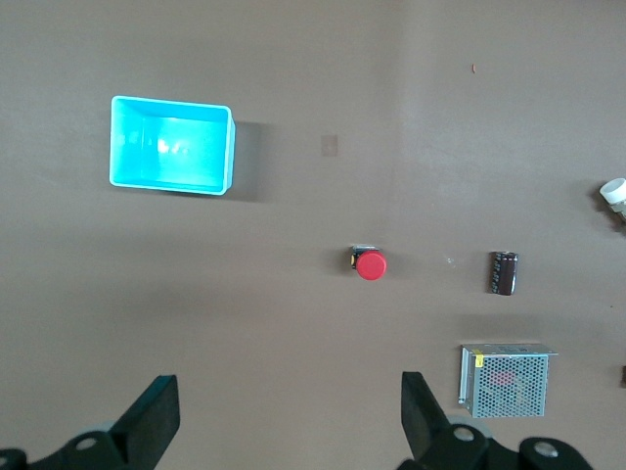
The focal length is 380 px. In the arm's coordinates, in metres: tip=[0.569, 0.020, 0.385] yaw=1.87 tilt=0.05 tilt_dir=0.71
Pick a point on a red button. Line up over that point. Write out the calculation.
Red button: at (370, 263)
Where the gripper would land: (304, 246)
Offset right in the picture ≈ 0.086 m
Offset up in the picture ≈ -0.014 m
Picture right, in the arm's axes = (cos(yaw), sin(yaw)) = (cos(1.87), sin(1.87)) = (-0.295, 0.956)
Picture up, in the arm's axes = (-sin(yaw), cos(yaw)) = (-0.956, -0.295)
Move = offset right × picture right + offset up × picture up = 0.086 × (-0.295, 0.956) + (-0.014) × (-0.956, -0.295) = (-0.012, 0.086) m
Goal = tip + move = (0.569, 0.020) + (-0.012, 0.086) = (0.557, 0.106) m
Distance to move = √((-0.012)² + 0.086²) = 0.087 m
Already lined up (within 0.02 m)? 0.087 ≥ 0.02, so no
